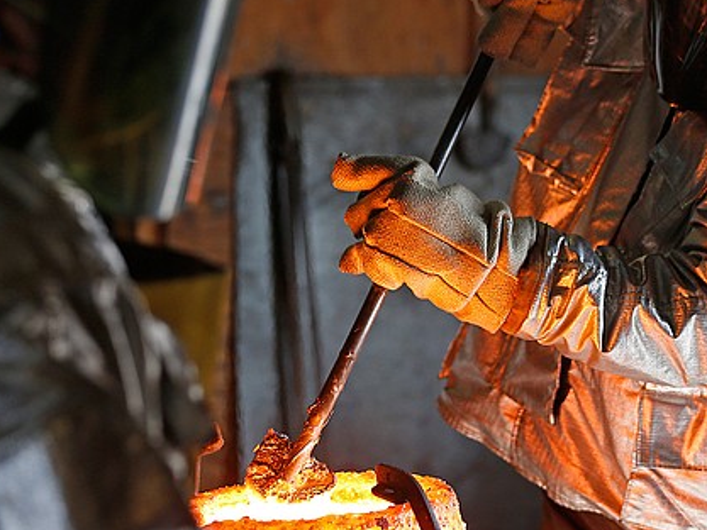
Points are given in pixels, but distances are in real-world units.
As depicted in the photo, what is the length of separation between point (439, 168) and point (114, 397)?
1215 millimetres

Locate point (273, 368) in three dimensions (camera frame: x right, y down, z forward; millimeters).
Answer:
(-217, 282, 4124)

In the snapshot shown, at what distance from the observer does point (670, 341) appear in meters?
2.17

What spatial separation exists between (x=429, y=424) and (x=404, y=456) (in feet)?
0.38

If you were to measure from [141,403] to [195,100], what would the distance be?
288 mm

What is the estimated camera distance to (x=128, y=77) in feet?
4.46

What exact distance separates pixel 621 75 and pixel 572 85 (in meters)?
0.09

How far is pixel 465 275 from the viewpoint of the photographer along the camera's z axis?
2.13 meters

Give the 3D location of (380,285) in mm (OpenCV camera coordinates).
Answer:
(42, 31, 2318)

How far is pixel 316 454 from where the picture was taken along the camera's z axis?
4.17 metres

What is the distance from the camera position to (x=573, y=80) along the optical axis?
2.67 meters

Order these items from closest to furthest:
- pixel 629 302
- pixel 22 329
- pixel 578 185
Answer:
1. pixel 22 329
2. pixel 629 302
3. pixel 578 185

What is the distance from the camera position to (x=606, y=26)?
2635 mm

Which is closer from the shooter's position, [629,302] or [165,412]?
[165,412]

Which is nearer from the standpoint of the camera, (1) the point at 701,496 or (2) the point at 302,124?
(1) the point at 701,496

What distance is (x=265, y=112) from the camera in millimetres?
4033

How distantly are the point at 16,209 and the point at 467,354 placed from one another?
1.52 meters

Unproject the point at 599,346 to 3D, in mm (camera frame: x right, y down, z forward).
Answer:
(355, 118, 2174)

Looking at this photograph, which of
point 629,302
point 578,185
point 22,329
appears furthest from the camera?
point 578,185

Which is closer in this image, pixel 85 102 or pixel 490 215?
pixel 85 102

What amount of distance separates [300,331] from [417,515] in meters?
1.98

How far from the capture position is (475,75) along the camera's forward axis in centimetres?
263

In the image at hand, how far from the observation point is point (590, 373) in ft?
8.10
